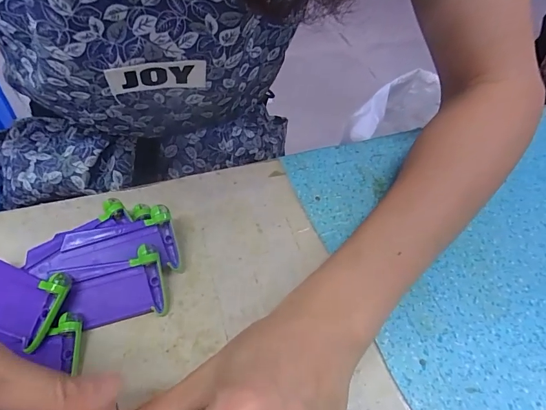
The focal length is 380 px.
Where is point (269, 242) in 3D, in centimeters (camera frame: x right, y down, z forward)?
(-0.3, 2.7, 27.6)

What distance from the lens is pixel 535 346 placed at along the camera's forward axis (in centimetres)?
23.9

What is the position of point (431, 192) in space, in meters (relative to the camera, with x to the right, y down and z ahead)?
(0.096, -0.008, 0.239)

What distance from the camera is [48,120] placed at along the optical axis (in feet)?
1.31

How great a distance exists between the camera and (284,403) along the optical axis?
0.16 metres

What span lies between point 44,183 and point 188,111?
6.64 inches

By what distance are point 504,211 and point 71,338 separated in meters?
0.32

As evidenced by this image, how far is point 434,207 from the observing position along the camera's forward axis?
0.24 m

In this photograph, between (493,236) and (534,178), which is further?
(534,178)

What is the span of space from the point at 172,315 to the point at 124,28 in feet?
0.57

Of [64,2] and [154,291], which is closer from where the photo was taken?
[64,2]

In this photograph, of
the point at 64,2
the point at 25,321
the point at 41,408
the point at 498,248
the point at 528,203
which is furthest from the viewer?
the point at 528,203

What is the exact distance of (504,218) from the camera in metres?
0.30

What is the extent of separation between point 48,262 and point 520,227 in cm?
32.9

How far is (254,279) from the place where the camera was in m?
0.26

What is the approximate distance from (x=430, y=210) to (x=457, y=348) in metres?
0.08

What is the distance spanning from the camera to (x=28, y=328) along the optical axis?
209 millimetres

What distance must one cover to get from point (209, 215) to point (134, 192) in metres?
0.06

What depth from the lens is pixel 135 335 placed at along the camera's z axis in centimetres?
23.0

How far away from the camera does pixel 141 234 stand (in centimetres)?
24.8

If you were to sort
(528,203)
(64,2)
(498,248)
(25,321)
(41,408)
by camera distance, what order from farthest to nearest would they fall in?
1. (528,203)
2. (498,248)
3. (25,321)
4. (64,2)
5. (41,408)

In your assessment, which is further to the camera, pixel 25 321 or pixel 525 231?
pixel 525 231

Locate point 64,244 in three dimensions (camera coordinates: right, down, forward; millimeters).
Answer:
(-133, 25, 238)
